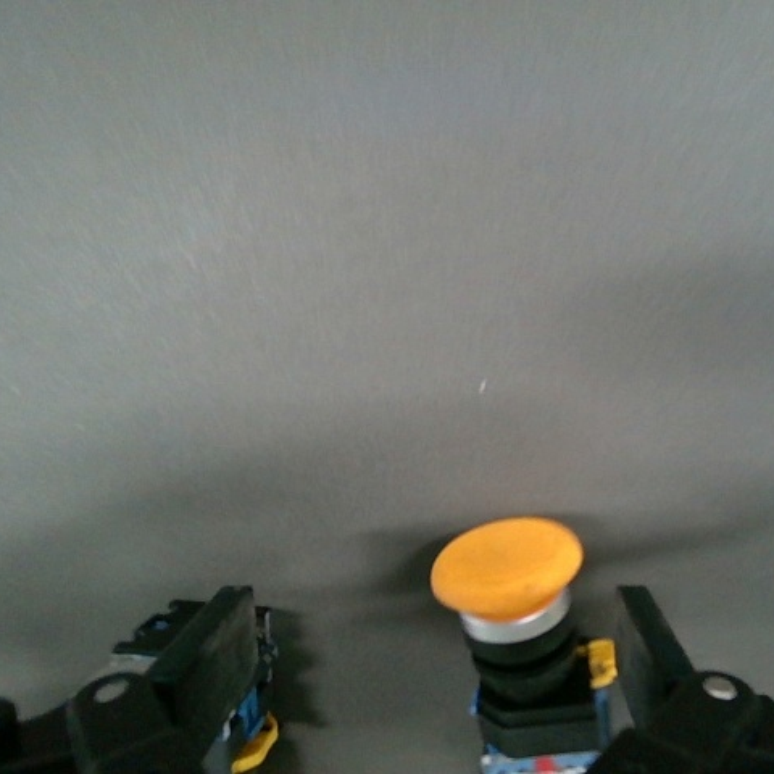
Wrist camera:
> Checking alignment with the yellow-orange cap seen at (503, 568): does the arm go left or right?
right
